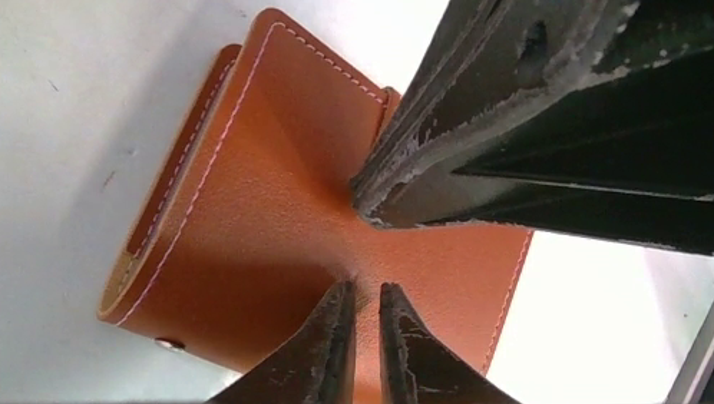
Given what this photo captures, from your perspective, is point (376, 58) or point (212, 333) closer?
point (212, 333)

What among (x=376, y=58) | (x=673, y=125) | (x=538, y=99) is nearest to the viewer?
(x=538, y=99)

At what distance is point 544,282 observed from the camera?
233 mm

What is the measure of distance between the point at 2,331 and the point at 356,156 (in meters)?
0.085

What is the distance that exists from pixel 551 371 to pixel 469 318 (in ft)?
0.274

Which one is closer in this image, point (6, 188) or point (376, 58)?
point (6, 188)

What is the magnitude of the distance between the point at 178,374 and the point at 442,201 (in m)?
0.074

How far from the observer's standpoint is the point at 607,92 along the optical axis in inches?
3.59

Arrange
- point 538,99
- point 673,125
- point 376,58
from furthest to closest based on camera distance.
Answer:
point 376,58, point 673,125, point 538,99

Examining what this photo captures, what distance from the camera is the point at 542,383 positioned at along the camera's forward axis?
230 mm

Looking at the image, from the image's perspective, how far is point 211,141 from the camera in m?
0.131

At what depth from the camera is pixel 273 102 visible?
14.0 centimetres

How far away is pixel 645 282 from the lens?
0.281m

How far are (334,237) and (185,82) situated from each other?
5.2cm

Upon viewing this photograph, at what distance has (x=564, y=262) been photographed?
241 millimetres

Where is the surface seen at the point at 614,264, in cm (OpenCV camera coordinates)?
(11.2, 2.7, 26.4)

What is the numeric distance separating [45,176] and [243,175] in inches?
1.60

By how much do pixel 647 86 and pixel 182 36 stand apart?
0.349 ft

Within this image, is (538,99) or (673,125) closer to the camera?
(538,99)

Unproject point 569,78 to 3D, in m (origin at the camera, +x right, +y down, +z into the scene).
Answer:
(0.023, -0.013, 0.066)

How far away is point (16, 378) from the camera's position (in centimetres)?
12.4

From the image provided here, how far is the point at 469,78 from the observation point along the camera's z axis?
3.60 inches

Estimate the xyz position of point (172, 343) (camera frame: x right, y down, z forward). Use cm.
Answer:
(-3.9, 3.0, 13.1)
